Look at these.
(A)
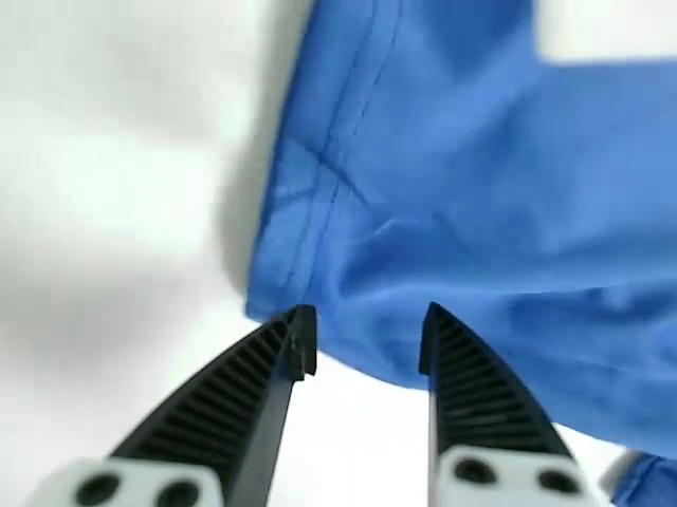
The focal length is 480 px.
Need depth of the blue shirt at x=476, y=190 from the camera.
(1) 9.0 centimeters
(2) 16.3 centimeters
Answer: (2)
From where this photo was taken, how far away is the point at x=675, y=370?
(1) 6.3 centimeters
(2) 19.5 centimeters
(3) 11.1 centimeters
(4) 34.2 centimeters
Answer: (2)
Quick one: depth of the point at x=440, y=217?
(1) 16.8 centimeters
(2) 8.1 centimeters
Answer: (1)
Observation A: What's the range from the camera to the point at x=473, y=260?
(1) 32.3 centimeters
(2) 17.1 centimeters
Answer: (2)
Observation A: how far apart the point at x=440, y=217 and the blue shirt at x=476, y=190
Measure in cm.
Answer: 1.5 centimeters
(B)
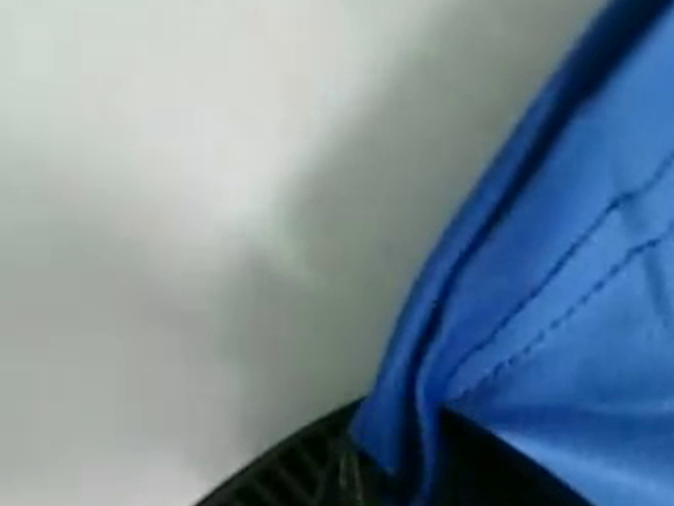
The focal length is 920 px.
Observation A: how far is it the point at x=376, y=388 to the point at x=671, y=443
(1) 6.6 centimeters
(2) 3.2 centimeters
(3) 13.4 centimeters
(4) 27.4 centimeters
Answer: (3)
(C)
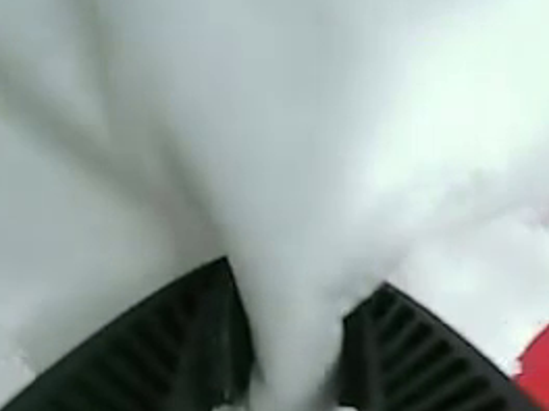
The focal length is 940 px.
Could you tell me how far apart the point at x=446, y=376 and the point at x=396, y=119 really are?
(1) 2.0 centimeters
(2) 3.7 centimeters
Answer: (2)
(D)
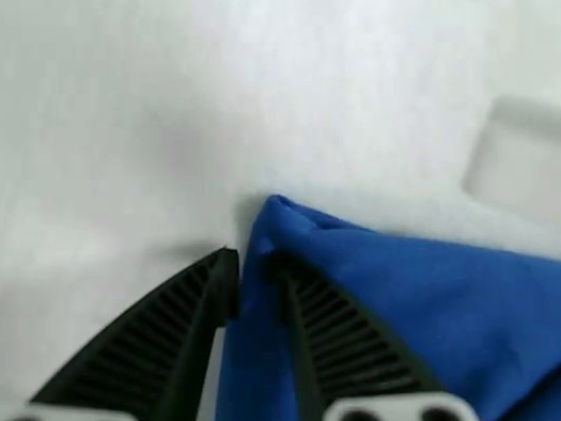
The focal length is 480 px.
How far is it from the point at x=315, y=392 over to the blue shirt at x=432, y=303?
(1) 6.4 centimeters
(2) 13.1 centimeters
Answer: (1)
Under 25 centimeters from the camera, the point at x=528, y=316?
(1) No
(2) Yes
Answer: (2)
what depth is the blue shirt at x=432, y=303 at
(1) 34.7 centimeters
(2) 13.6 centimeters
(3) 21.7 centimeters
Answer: (2)
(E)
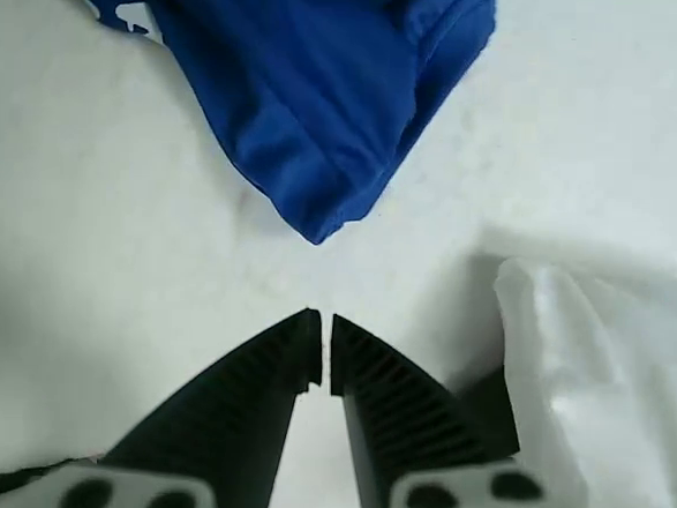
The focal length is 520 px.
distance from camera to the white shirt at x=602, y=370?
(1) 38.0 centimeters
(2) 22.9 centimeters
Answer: (2)
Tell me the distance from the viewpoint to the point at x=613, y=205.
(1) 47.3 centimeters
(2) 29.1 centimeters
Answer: (2)
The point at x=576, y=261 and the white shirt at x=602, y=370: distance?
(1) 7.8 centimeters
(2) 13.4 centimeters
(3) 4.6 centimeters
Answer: (1)
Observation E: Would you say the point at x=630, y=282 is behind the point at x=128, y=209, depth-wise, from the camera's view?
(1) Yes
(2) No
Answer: (1)
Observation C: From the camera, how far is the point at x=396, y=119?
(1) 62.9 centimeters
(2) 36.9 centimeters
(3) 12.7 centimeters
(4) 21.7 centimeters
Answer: (3)
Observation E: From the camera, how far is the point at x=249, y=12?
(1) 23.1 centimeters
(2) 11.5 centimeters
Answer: (1)
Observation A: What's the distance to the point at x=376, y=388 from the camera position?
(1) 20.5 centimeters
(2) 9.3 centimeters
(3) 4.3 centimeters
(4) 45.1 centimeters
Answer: (1)
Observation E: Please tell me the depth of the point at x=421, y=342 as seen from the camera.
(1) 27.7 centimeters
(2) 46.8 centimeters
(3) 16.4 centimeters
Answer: (1)
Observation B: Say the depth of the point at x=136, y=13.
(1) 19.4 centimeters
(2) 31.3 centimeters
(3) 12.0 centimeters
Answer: (3)
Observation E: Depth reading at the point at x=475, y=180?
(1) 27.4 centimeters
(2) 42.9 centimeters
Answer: (1)
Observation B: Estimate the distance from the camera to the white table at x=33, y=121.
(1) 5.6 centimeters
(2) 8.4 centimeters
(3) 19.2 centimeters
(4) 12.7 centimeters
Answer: (4)
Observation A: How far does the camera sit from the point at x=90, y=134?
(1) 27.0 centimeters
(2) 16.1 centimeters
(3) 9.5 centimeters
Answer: (2)
